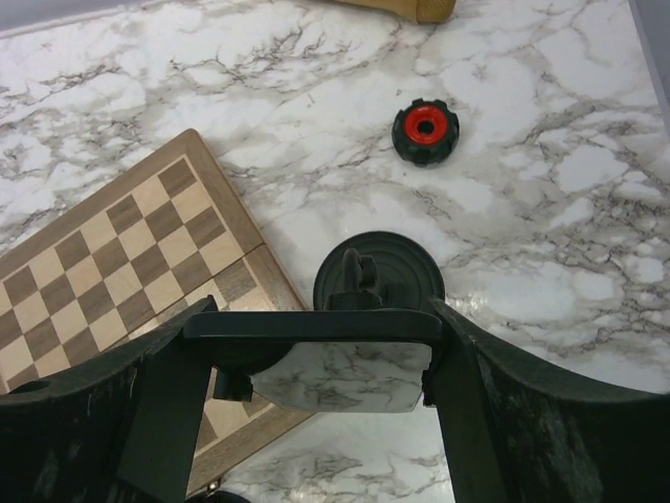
Q: Work out how far the surface at (326, 391) is from the camera's viewpoint.
A: Along the camera's viewing axis, the surface at (326, 391) is 14.6 centimeters out.
Q: camera to the surface at (313, 386) distance pls
A: Relative to the camera, the surface at (313, 386) sits at a depth of 14.1 centimeters.
Q: How far from the camera would you say the surface at (70, 242) is?
A: The distance between the camera and the surface at (70, 242) comes out to 39.2 centimeters.
Q: Is the surface at (284, 51) nearer than 20 centimeters to the camera or not? Write 1 for yes and 0 for no.
A: 0
Q: Tell me if the surface at (608, 50) is beyond 88 centimeters from the camera. Write 1 for yes and 0 for no.
A: 0
